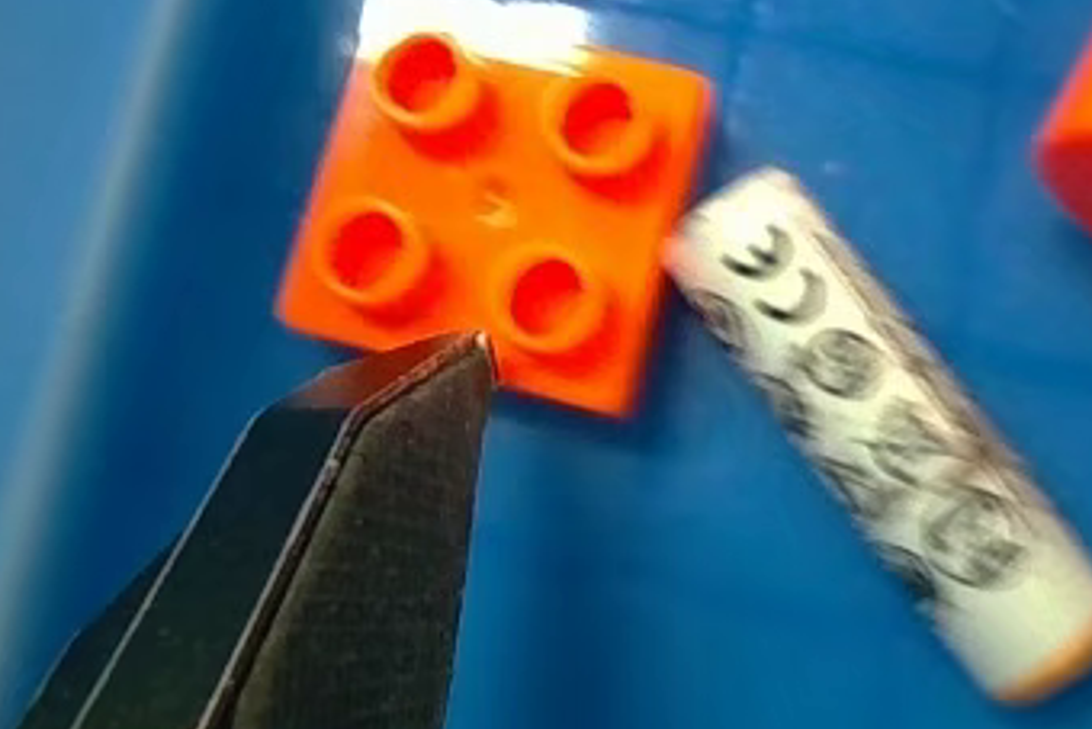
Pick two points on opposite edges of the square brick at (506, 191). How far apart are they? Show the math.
Real size ≈ 3.2 cm
Edge pixels: (327, 142), (671, 237)
Size in the image = sqrt((671 - 327)^2 + (237 - 142)^2) = 357 px
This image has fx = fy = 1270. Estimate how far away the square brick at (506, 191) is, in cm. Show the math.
Depth = focal length * real size / size in the image = 1270 * 3.2 / 357 = 11.4 cm
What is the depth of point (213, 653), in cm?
6.2
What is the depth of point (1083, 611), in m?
0.104
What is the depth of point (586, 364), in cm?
11.1
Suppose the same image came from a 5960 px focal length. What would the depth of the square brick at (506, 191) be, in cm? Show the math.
Depth = focal length * real size / size in the image = 5960 * 3.2 / 357 = 53.4 cm
